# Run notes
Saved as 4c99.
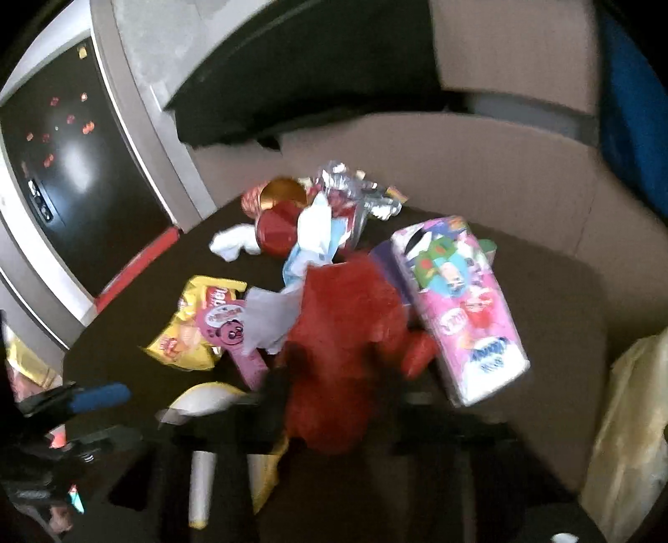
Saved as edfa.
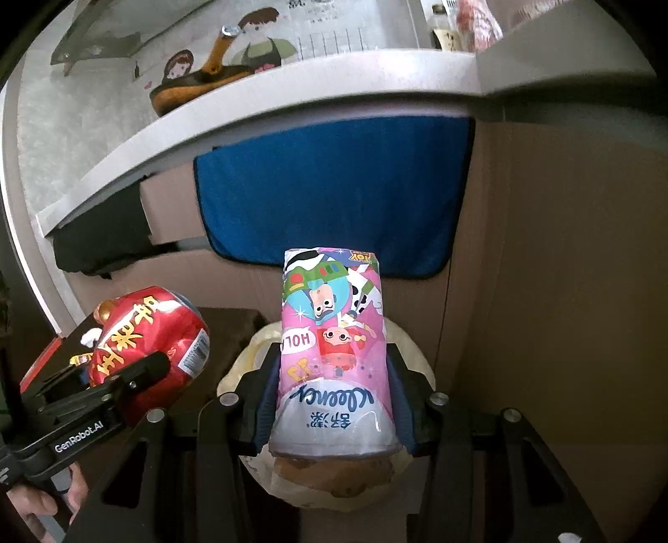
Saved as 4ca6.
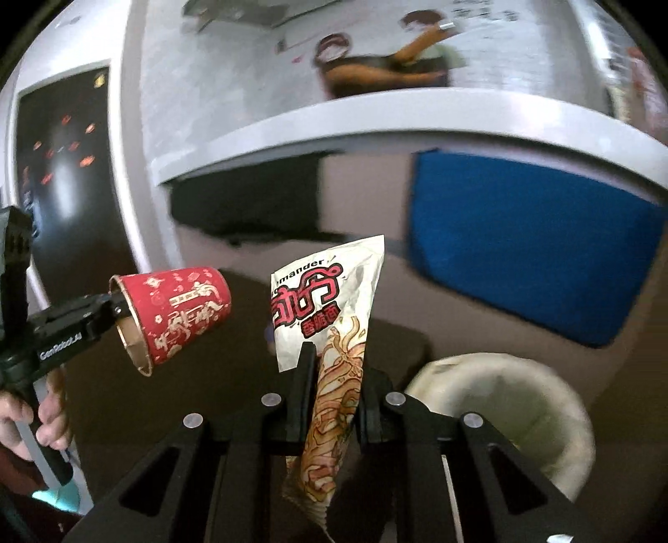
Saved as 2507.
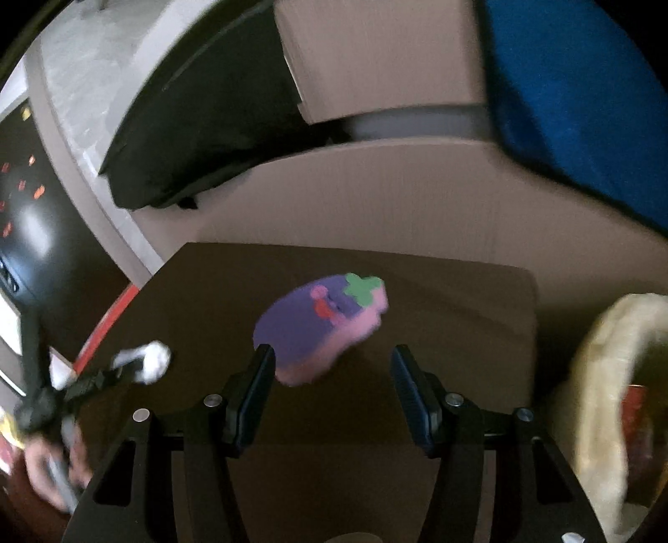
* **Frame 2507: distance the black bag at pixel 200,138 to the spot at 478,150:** 28.4 centimeters
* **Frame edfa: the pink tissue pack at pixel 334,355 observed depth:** 9.7 centimeters
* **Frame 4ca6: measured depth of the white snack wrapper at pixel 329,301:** 12.8 centimeters
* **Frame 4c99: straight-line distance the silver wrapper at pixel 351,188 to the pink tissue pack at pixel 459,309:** 17.6 centimeters
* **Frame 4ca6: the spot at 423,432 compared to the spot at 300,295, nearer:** The spot at 423,432
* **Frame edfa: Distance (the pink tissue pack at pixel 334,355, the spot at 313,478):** 15.6 centimeters
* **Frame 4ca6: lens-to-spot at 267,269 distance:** 58.1 centimeters
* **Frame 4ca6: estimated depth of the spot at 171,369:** 34.1 centimeters
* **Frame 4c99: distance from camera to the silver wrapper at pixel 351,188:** 25.5 centimeters
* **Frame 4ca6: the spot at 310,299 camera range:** 13.5 centimeters
